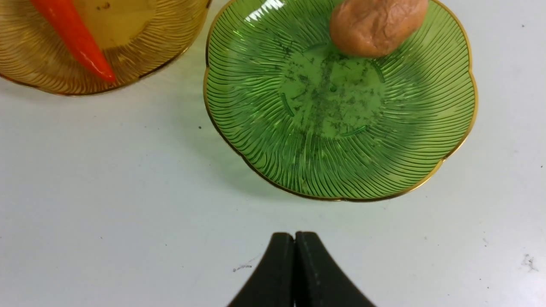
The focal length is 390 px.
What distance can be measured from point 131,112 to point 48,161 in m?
0.090

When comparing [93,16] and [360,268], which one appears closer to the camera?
[360,268]

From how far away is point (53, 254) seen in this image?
0.351 metres

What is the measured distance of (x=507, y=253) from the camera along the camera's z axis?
0.344 m

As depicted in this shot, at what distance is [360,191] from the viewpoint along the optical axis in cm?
33.7

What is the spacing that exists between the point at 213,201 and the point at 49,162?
0.536 feet

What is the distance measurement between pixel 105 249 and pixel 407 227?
27.2 centimetres

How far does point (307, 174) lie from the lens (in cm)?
35.8

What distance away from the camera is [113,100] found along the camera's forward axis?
1.312 ft

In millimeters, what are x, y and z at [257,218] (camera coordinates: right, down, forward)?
(-14, 60, 358)

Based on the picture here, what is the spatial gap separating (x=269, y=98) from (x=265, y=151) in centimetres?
6.1

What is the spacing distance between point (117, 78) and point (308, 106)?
19.0 centimetres

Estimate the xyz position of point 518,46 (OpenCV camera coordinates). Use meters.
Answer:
(0.262, -0.114, 0.414)

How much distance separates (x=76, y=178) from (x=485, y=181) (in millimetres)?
387

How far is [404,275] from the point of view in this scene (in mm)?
339

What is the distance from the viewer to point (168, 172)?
1.227 feet

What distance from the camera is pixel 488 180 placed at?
0.366 m

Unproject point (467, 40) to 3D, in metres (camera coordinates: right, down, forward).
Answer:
(0.182, -0.106, 0.365)

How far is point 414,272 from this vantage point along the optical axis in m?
0.340

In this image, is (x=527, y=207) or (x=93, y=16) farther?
(x=93, y=16)
